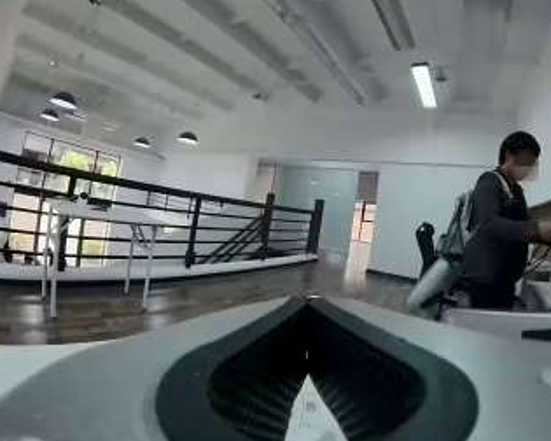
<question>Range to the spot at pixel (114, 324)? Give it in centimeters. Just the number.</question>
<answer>166.9</answer>
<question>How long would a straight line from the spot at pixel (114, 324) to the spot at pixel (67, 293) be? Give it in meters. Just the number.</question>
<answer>0.586</answer>
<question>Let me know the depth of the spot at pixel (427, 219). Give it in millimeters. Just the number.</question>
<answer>4037</answer>
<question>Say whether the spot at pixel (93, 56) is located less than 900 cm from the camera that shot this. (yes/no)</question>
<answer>Yes</answer>
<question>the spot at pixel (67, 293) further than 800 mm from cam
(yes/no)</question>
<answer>Yes</answer>
